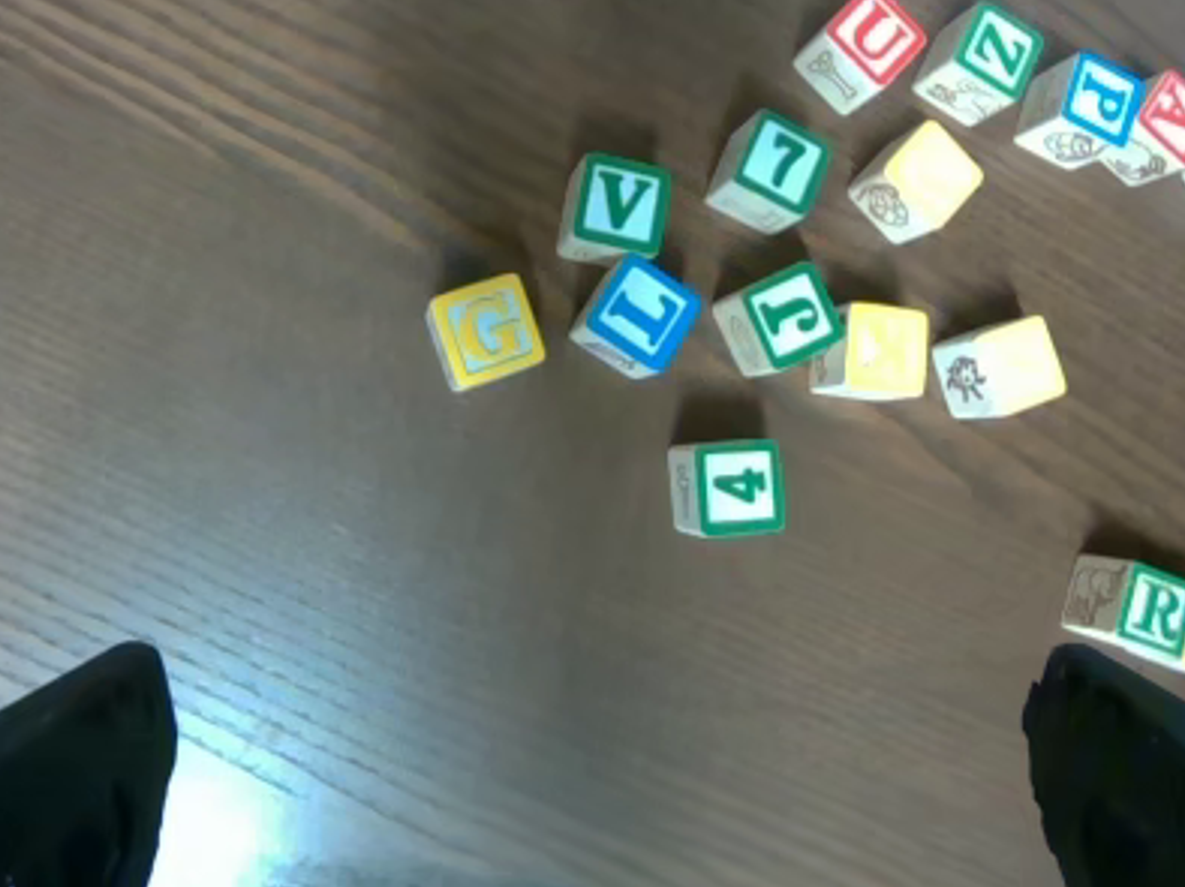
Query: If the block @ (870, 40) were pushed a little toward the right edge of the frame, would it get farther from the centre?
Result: yes
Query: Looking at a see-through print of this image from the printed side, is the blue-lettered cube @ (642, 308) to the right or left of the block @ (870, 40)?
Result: left
